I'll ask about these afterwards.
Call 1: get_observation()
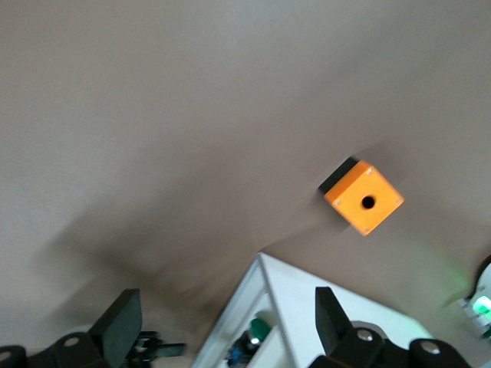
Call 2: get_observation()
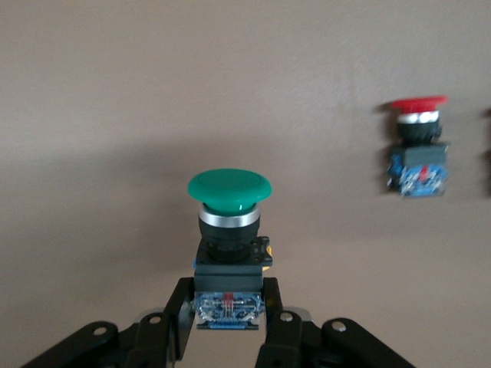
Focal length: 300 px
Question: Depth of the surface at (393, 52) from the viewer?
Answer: Roughly 0.241 m

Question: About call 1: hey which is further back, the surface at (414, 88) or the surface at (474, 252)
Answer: The surface at (474, 252)

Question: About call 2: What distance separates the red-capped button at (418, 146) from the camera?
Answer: Roughly 0.234 m

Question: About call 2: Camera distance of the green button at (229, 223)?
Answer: Roughly 0.132 m

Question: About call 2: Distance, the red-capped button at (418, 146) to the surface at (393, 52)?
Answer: Roughly 0.079 m

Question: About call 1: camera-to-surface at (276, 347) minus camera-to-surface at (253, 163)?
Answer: Roughly -0.075 m

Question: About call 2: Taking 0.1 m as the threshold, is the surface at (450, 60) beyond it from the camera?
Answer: Yes

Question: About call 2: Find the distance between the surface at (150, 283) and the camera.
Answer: Roughly 0.287 m

